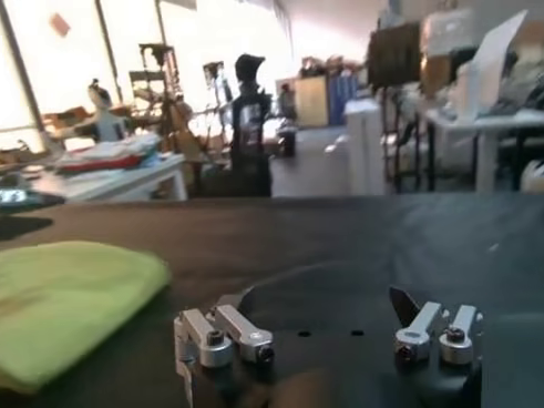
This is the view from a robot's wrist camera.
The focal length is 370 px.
Depth difference? point (195, 222) vs. point (431, 287). Give it in m.
=> 0.28 m
Please report the distance between the lens and point (20, 92). Give it in m.
=> 3.95 m
Work out how far point (65, 94) is from the camera's viewpoint. Give it in m.
=> 4.44 m
Q: distance between point (43, 116) and point (195, 222), in m?
=> 4.34 m
Need depth of point (43, 116) from the camera. Give it in m.
=> 4.16 m
Depth to point (291, 150), please. Give it in m.
=> 5.60 m
How far into the scene is point (372, 47), counting from the camera, in m?
=> 2.15 m
How far is it from point (431, 287) over to point (20, 92), in m?
=> 4.67 m
